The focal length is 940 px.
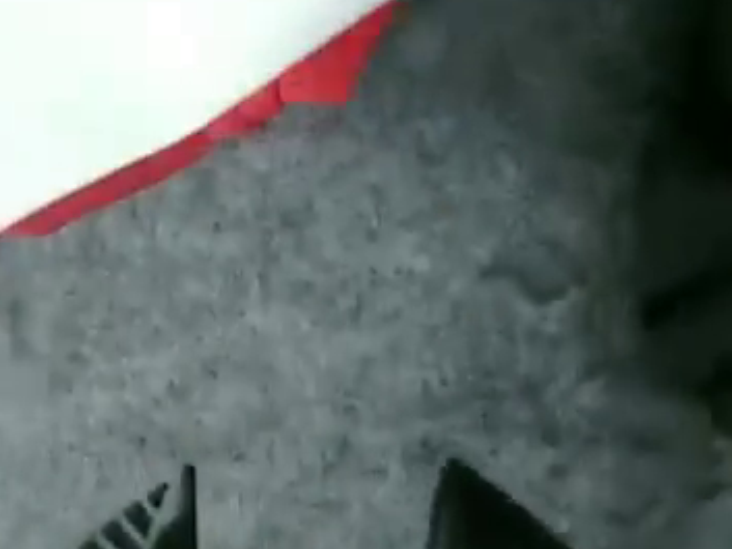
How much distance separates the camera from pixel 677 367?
0.21 meters

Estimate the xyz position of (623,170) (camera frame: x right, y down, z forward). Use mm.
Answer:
(48, -19, 188)

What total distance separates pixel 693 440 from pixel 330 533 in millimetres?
85

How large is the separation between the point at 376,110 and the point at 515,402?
76mm

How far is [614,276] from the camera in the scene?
0.656ft

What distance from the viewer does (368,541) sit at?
0.22m

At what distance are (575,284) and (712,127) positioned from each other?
0.04 m

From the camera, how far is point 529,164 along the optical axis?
0.19m

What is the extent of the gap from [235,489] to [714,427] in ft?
0.36

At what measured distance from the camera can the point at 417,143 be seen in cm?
17.9

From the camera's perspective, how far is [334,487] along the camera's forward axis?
0.677 feet

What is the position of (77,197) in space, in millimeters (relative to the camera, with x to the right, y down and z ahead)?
(-49, -13, 156)

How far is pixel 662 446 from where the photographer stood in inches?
8.82

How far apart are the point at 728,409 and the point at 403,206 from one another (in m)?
0.09

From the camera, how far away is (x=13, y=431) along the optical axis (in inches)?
6.96

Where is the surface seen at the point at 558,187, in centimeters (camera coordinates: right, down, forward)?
(3.7, -1.7, 18.9)

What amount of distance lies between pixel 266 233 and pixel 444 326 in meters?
0.04

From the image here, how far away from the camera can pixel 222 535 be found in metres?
0.20

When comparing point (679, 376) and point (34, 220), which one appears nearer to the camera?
point (34, 220)
